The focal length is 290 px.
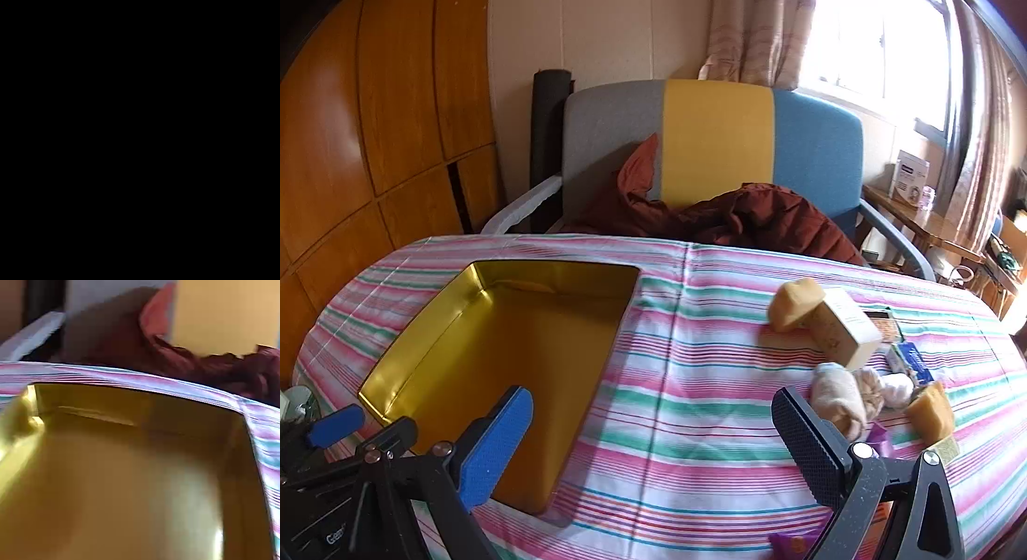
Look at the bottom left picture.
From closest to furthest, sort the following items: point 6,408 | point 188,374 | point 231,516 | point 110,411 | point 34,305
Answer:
point 231,516
point 6,408
point 110,411
point 188,374
point 34,305

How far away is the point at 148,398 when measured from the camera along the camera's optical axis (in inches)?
14.29

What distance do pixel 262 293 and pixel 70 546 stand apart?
1.02 meters

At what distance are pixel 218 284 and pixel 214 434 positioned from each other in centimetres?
75.6

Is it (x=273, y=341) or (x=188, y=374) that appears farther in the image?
(x=273, y=341)

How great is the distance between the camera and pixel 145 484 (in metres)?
0.30

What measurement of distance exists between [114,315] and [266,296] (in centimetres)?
54.1

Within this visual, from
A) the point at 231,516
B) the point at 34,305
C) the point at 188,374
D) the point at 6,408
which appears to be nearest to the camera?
the point at 231,516

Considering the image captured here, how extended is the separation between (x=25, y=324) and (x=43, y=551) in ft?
3.58

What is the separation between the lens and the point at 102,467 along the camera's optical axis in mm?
313

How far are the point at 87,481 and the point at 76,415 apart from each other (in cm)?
12.2

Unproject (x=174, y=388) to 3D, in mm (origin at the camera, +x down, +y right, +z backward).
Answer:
(-56, 59, -497)

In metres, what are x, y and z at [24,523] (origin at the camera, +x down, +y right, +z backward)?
(0.093, -0.106, -0.240)

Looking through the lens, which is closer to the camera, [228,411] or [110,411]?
[228,411]

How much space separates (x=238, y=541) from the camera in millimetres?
244

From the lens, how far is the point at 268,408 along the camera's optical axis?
51.4 cm

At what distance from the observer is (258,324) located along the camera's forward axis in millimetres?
935

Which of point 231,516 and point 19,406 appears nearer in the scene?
point 231,516

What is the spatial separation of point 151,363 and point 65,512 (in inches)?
21.92

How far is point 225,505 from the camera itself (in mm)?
285

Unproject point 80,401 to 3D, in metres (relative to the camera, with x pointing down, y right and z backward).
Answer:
(-0.025, -0.077, -0.378)

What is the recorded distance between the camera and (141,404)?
36.8cm

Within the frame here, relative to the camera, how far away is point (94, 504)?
10.56 inches
